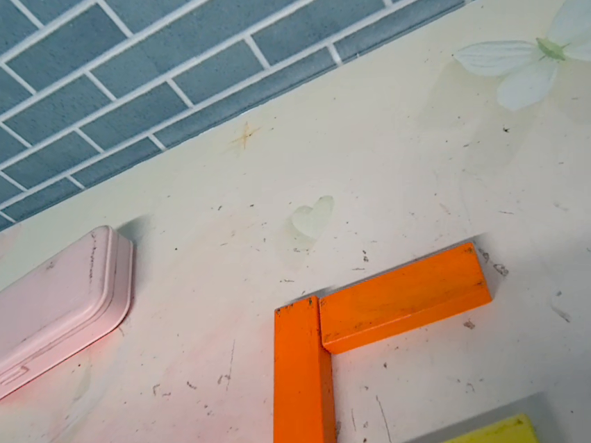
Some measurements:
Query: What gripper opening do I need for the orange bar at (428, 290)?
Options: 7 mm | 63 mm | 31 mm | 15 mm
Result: 31 mm
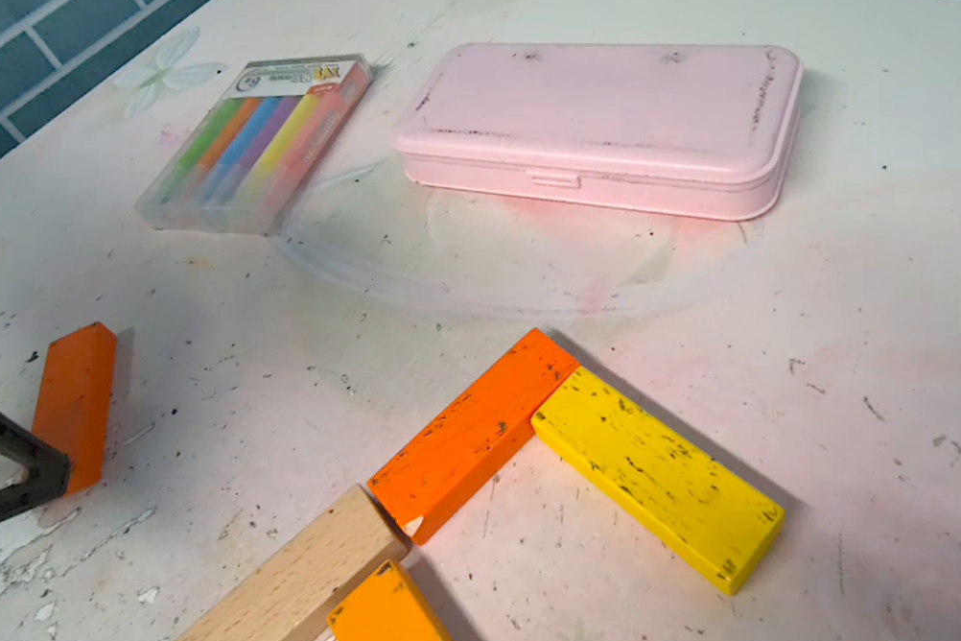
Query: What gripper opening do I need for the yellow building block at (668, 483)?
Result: 31 mm.
